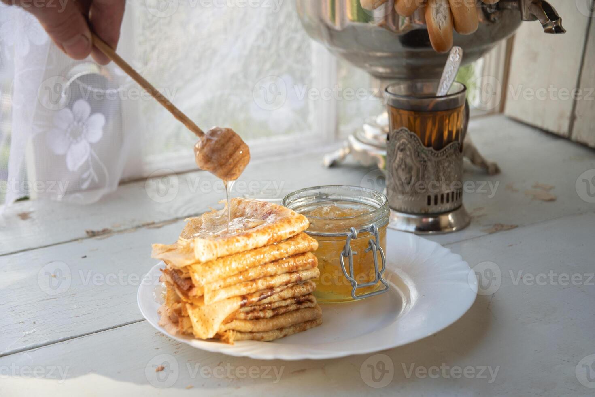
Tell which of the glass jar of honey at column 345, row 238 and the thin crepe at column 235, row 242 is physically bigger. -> thin crepe
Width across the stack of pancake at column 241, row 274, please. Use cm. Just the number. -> 11.1
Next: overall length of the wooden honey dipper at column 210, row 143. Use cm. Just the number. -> 15.0
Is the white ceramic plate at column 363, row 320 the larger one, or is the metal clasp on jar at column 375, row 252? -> white ceramic plate
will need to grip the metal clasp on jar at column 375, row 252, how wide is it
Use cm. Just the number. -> 3.5
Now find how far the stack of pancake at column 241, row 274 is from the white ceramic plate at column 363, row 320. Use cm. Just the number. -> 11.4
